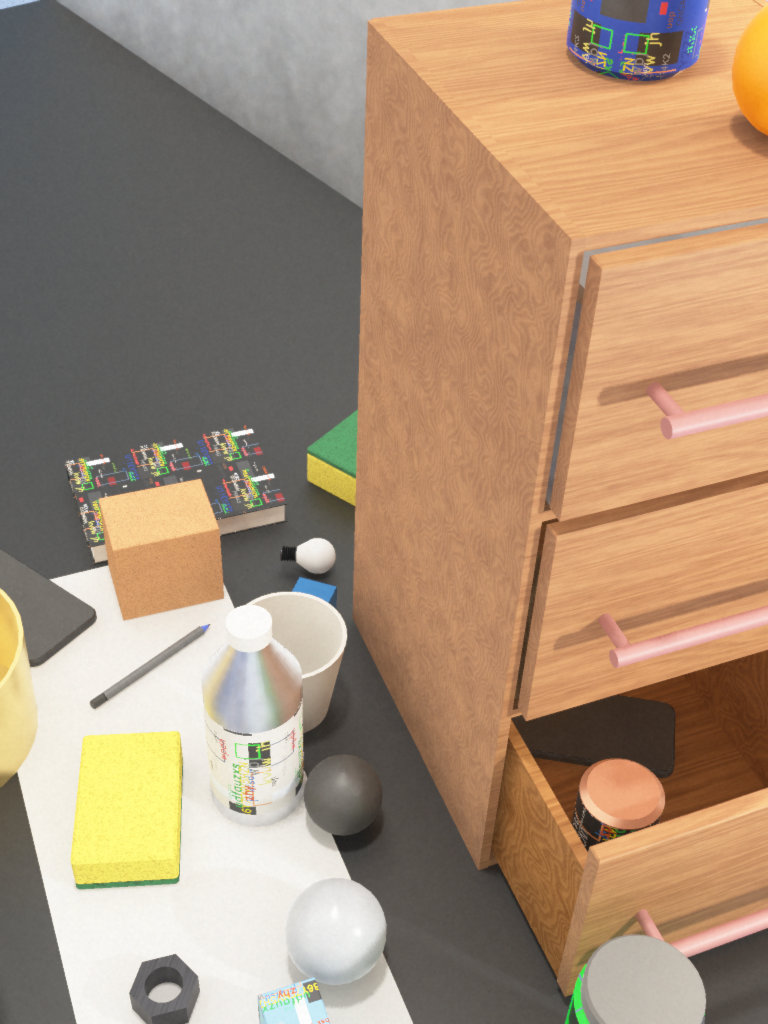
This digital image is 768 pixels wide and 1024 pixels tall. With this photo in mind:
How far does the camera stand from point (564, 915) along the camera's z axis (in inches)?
32.42

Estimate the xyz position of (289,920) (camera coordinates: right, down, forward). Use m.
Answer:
(-0.061, 0.263, 0.841)

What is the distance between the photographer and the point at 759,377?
2.221ft

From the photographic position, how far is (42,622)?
107.8cm

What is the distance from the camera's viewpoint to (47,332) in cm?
140.0

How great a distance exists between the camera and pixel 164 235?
5.104ft

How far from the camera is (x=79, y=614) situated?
3.565 ft

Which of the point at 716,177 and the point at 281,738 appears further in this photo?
the point at 281,738

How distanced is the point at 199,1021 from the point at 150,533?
383 mm

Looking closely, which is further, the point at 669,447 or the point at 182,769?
the point at 182,769

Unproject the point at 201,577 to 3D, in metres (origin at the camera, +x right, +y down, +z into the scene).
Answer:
(-0.152, 0.055, 1.090)

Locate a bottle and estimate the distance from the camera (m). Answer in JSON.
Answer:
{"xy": [253, 722], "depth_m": 0.868}

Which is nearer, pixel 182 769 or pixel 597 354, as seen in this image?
pixel 597 354

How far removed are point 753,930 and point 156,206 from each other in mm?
1142

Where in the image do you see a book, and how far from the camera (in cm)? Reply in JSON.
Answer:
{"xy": [202, 456], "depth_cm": 122.2}

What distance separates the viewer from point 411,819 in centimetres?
95.8

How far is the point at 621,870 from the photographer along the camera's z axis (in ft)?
2.500

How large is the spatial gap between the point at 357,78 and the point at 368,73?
781 millimetres

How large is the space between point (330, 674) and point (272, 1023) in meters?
0.263
